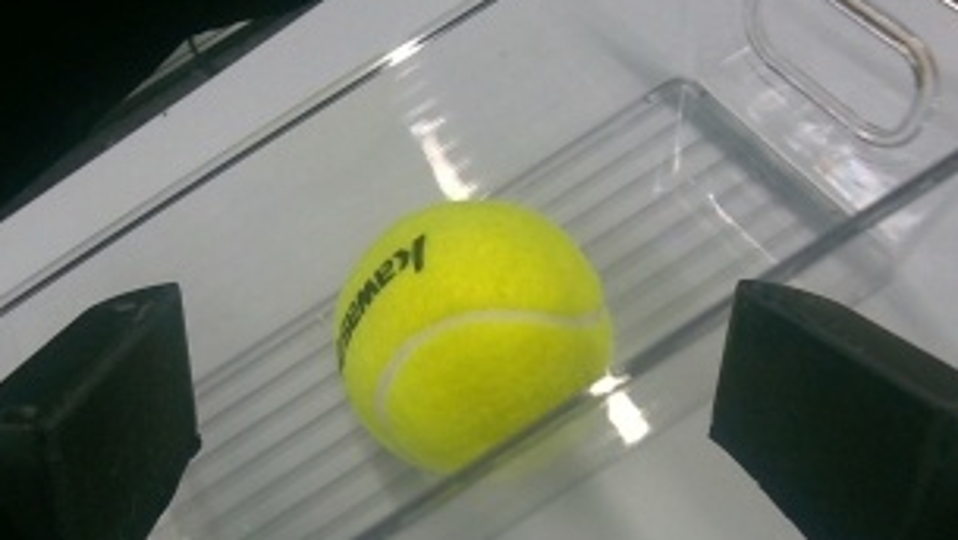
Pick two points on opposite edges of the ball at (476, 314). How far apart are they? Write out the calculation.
Physical span: about 6.3 cm
Edges: (346, 397), (580, 250)
Span in pixels = sqrt((580 - 346)^2 + (397 - 250)^2) = 276 px
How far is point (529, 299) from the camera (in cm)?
14.2
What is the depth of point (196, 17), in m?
1.155
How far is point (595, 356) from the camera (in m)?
0.153
